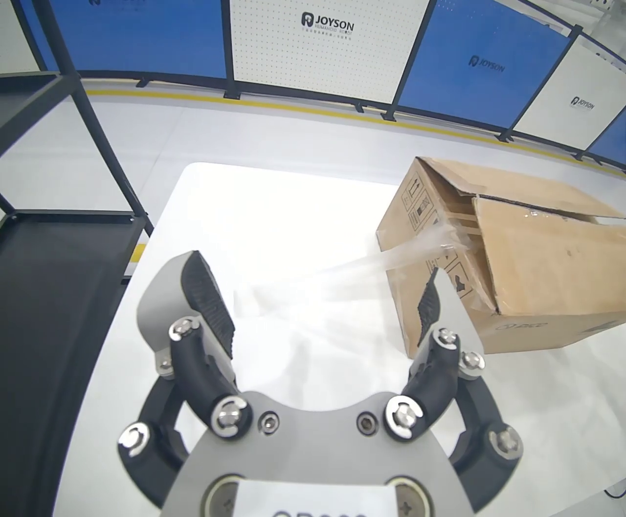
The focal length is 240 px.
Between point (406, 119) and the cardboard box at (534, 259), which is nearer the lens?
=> the cardboard box at (534, 259)
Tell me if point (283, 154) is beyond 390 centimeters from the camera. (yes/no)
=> no
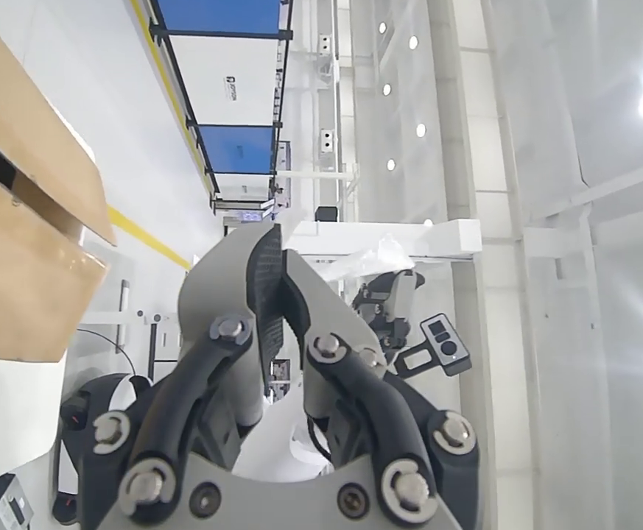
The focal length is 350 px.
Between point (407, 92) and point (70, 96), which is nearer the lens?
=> point (70, 96)
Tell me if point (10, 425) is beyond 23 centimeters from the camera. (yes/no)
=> yes
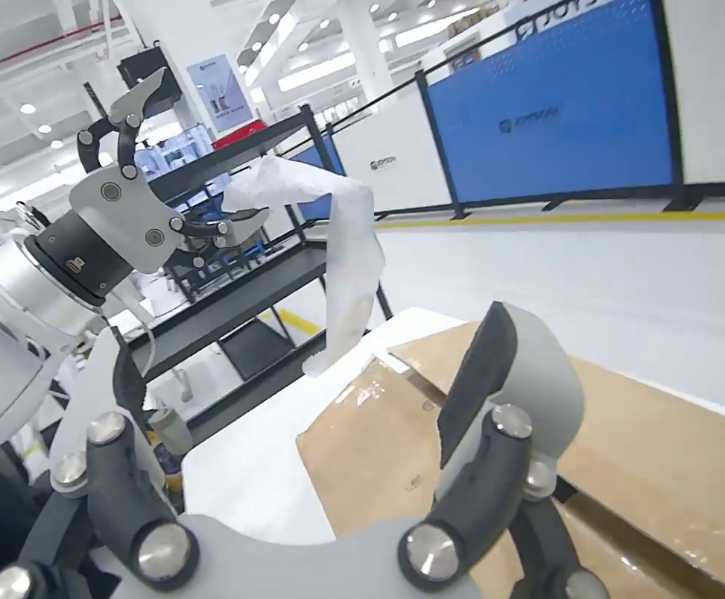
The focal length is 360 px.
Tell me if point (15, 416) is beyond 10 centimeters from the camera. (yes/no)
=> yes
